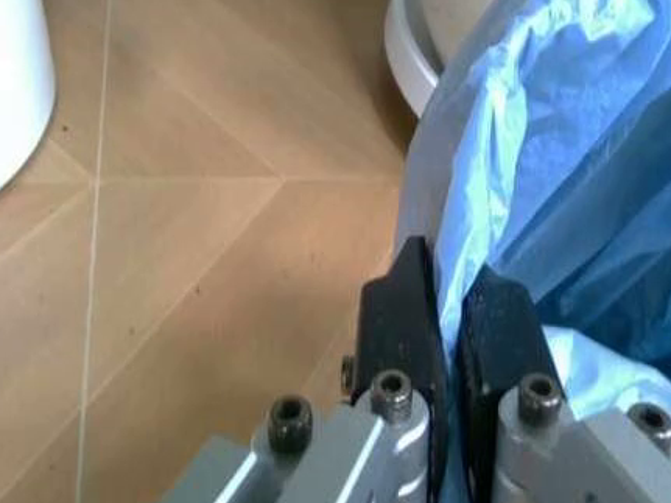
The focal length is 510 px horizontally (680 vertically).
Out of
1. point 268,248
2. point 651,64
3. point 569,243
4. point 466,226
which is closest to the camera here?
point 466,226

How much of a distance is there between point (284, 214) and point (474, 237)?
49.7cm

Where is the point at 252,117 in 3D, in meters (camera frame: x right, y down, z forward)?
(-0.101, -0.126, 0.653)

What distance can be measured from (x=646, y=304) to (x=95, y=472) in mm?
416

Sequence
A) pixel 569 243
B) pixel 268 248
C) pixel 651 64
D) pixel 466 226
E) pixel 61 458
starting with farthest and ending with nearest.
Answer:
pixel 268 248 > pixel 61 458 > pixel 569 243 > pixel 651 64 > pixel 466 226

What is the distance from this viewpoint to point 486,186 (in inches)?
4.14

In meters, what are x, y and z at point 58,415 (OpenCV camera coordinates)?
(-0.230, 0.103, 0.446)

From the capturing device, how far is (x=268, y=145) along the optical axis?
0.636 m

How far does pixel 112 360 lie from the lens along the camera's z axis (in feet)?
1.559

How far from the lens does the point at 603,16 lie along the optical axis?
0.128 metres

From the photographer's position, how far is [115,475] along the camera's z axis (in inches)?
16.99

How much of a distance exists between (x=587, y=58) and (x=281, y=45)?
25.15 inches

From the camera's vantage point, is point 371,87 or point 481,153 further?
point 371,87

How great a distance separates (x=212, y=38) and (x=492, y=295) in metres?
0.670

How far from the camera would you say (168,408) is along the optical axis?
1.523 ft

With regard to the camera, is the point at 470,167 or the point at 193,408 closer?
the point at 470,167

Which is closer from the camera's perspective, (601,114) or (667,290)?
(601,114)

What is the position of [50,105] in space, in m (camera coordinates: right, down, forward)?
(-0.305, -0.118, 0.583)

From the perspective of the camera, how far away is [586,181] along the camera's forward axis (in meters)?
0.172

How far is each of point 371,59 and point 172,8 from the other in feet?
0.919

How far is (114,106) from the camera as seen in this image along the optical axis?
2.022 ft

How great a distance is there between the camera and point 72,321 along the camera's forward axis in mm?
486

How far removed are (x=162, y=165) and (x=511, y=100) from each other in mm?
532
